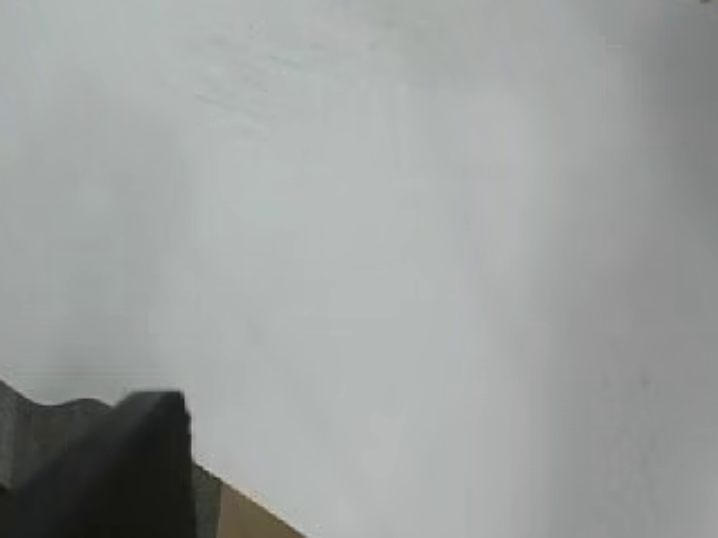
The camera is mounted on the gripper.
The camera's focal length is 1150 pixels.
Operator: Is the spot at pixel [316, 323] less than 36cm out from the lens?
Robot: No
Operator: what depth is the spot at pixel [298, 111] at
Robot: 44.4cm.
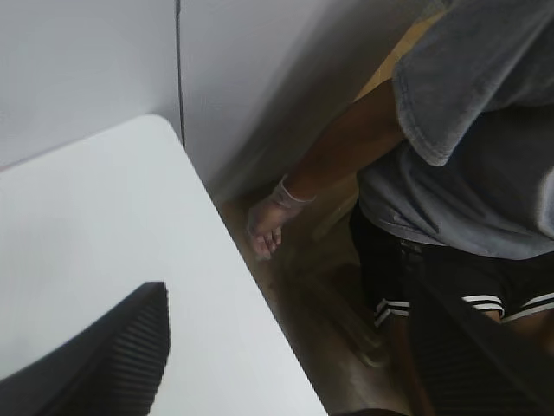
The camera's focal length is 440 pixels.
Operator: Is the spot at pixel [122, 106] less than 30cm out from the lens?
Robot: No
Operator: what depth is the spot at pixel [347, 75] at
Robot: 71.5cm.
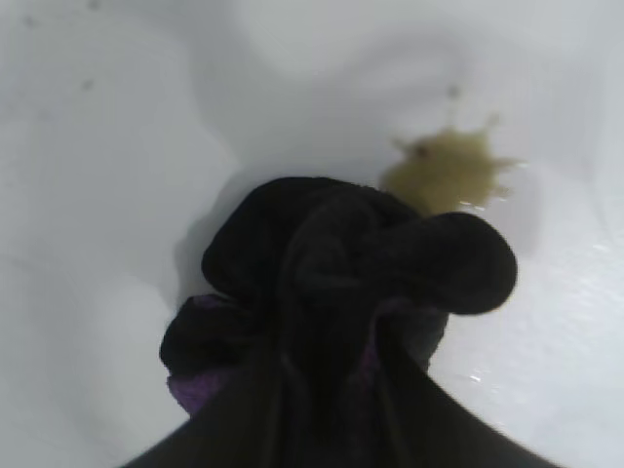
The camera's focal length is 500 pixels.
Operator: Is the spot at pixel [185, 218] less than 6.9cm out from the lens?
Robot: No
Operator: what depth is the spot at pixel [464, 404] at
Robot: 15.5cm.
